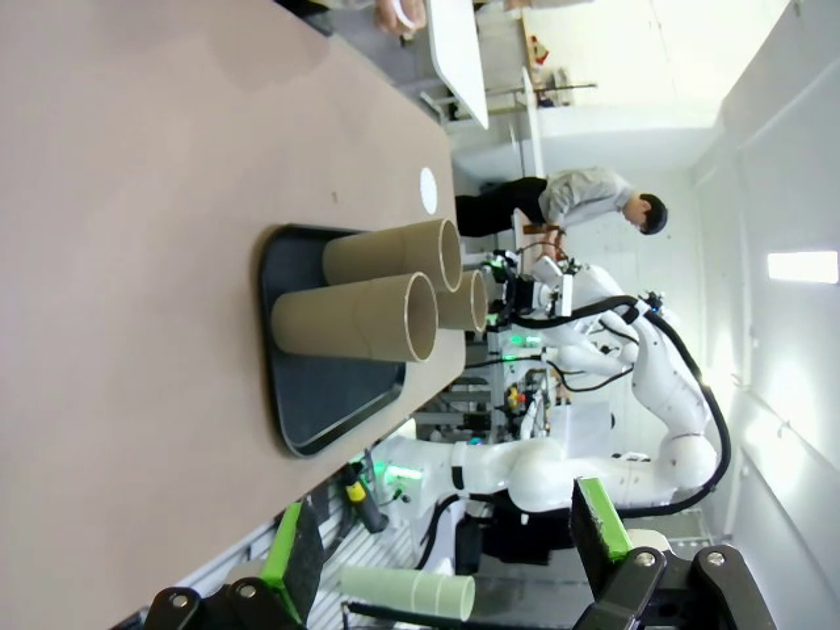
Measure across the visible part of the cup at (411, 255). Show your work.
True size ~ 17.0 cm
Endpoints: (323, 255), (460, 255)
Size in pixels = 460 - 323 = 137 px
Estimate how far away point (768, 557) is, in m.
2.715
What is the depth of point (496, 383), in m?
2.450
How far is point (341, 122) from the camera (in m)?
0.619
